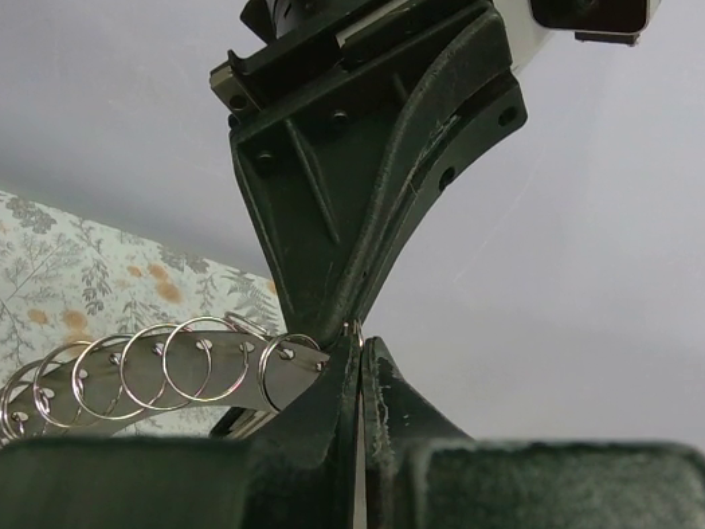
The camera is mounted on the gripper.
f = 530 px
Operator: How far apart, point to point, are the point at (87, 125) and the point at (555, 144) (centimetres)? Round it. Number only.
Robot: 69
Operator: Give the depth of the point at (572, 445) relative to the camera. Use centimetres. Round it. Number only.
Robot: 3
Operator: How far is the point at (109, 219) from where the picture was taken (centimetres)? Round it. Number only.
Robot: 85
